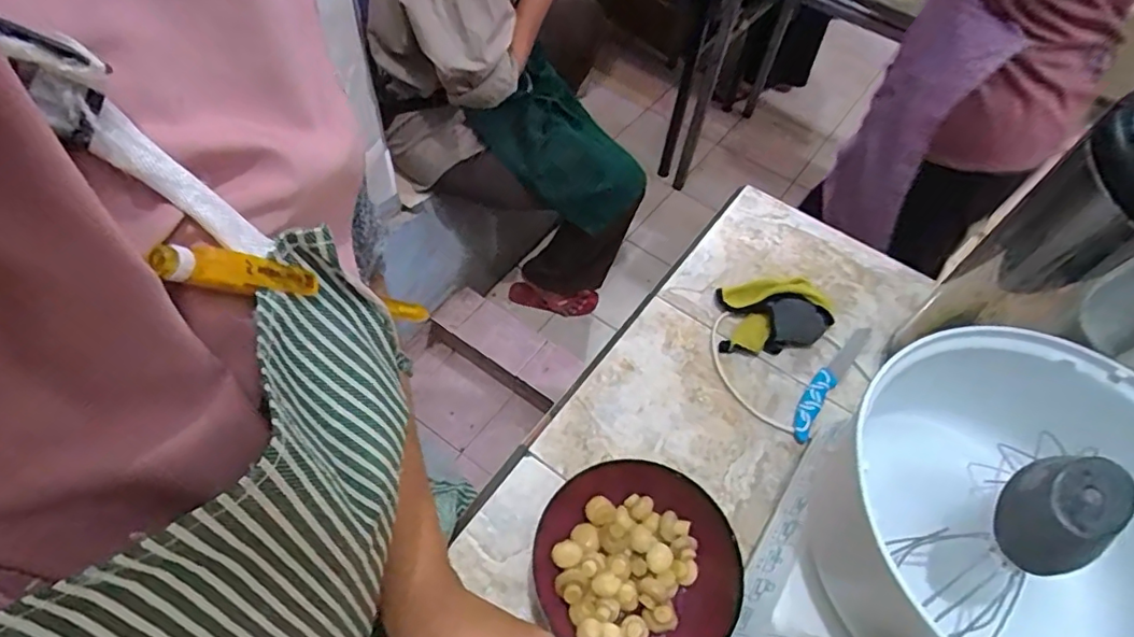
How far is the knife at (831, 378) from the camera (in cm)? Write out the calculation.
Edge pixels: (861, 327), (795, 439)
Physical span across the line of sight ≈ 14.6 cm
Apparent span = √((861 − 795)² + (439 − 327)²) = 130 px
Focal length ≈ 610 px
Depth = focal length × physical span ÷ apparent span = 610 × 14.6 ÷ 130 = 68.5 cm
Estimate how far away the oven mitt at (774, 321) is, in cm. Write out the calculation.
Edge pixels: (719, 307), (828, 300)
Physical span across the line of sight ≈ 12.9 cm
Apparent span = √((828 − 719)² + (307 − 300)²) = 109 px
Depth = focal length × physical span ÷ apparent span = 610 × 12.9 ÷ 109 = 72.2 cm
